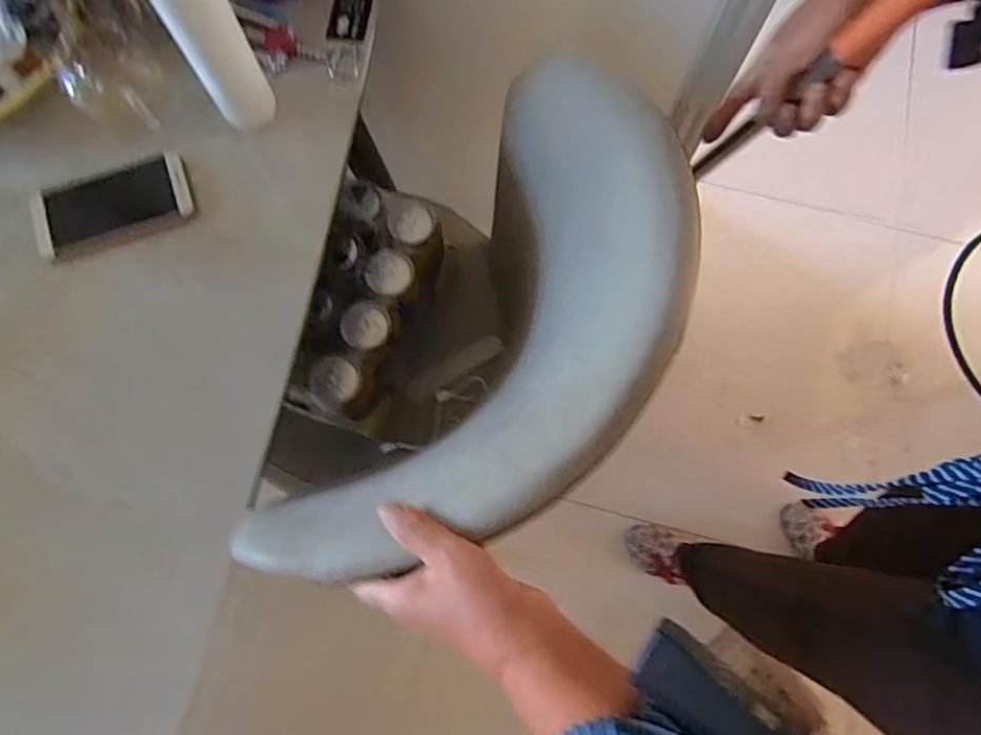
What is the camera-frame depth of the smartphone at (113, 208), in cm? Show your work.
Edges: (35, 231), (191, 184)
True span across the line of sight: about 15.0 cm
Span in the image = sqrt((191 - 35)^2 + (231 - 184)^2) = 163 px
Focal length: about 610 px
Distance = focal length * true span / span in the image = 610 * 15.0 / 163 = 56.1 cm
